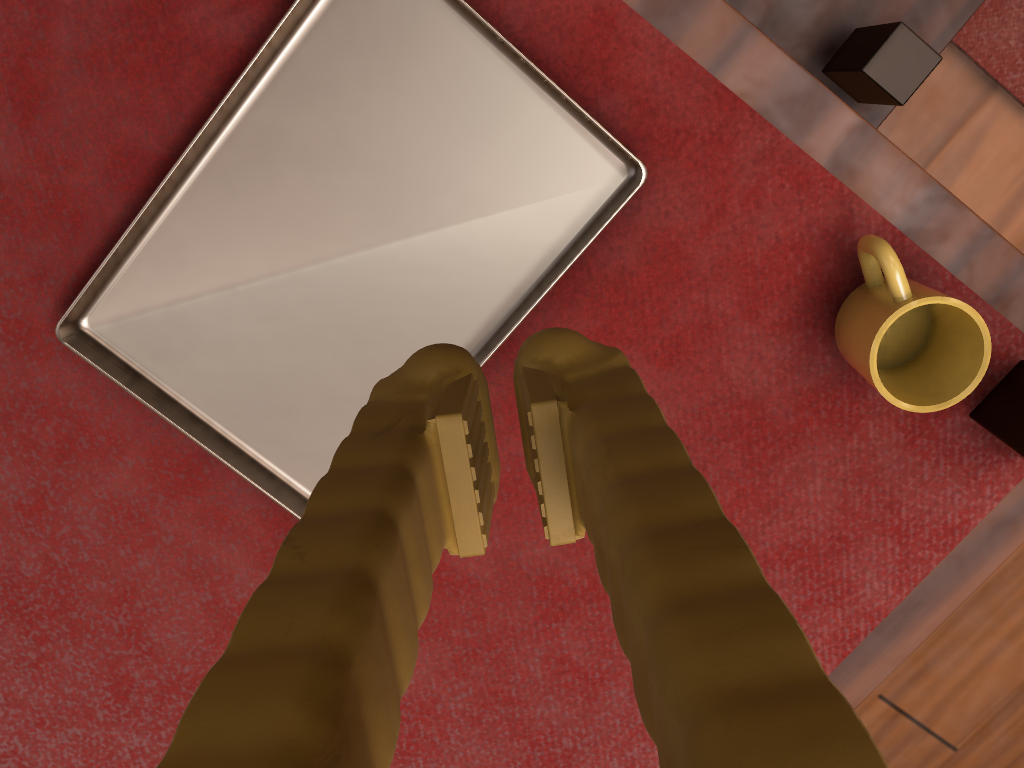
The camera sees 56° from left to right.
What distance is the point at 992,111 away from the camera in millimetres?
1322

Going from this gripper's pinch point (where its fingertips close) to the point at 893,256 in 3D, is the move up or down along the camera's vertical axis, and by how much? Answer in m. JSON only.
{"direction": "up", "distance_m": 0.083}

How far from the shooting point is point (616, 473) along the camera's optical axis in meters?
0.16

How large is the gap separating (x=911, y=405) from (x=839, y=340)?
0.229 ft

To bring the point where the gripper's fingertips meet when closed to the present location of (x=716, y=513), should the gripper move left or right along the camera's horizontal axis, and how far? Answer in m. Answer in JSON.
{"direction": "right", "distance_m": 0.031}

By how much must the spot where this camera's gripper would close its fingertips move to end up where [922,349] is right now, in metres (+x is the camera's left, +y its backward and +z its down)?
(-0.269, -0.397, -0.032)

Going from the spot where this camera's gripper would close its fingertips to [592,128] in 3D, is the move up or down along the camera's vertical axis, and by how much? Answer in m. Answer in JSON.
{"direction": "up", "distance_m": 0.166}

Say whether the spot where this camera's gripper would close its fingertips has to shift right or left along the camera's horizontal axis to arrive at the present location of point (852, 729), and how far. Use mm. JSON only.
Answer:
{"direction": "right", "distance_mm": 34}

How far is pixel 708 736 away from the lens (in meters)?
0.10

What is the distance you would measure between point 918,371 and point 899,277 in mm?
89

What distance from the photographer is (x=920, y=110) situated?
132.2cm

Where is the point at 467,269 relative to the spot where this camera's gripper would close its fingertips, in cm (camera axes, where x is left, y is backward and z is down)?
(2.7, -38.6, -8.3)

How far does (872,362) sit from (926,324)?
0.09 meters

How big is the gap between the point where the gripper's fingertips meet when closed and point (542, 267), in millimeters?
395

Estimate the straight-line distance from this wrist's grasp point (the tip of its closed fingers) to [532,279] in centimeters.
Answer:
39.6

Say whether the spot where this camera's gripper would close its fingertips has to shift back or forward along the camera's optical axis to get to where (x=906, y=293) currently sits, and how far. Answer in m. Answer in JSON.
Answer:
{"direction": "forward", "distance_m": 0.325}

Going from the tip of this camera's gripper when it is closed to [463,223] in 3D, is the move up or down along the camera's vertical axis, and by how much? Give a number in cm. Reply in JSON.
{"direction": "up", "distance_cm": 11.1}

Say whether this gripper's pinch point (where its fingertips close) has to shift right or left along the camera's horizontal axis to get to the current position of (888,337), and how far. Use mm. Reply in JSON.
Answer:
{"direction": "right", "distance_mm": 246}

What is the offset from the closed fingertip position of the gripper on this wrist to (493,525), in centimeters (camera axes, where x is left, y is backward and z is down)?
(1.2, -44.3, 8.9)

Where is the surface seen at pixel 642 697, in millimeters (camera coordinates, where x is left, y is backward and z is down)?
(-18, -133, 43)
